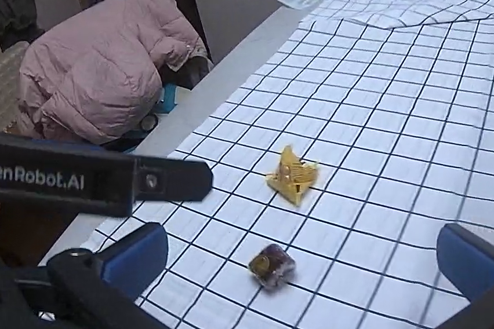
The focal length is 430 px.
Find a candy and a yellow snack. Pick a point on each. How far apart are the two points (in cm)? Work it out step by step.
Candy: at (273, 266), depth ≈ 35.4 cm
Yellow snack: at (292, 176), depth ≈ 43.6 cm
Difference in the image plane ≈ 7.0 cm
Depth difference = 43.6 - 35.4 = 8.2 cm
Total distance = √(difference in the image plane² + depth difference²) = √(7.0² + 8.2²) = 10.8 cm
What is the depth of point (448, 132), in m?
0.495
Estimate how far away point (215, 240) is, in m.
0.417
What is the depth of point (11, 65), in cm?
156.1
